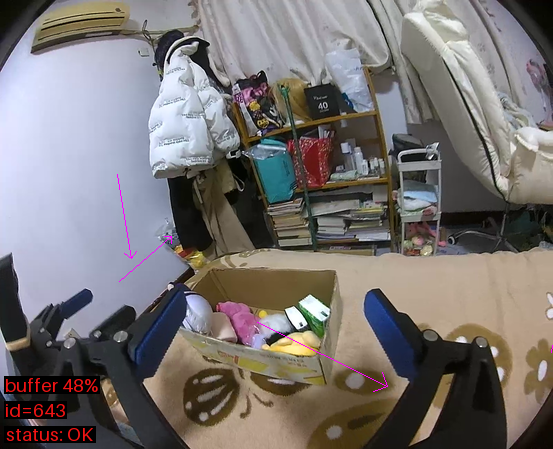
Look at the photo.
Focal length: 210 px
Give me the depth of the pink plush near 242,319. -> 344 mm
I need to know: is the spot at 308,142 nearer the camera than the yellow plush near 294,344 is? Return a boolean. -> false
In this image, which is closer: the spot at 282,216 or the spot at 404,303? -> the spot at 404,303
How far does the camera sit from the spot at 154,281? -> 1152 mm
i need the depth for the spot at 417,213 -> 762 mm
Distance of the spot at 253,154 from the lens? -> 1005 mm
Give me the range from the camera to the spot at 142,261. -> 1088 mm
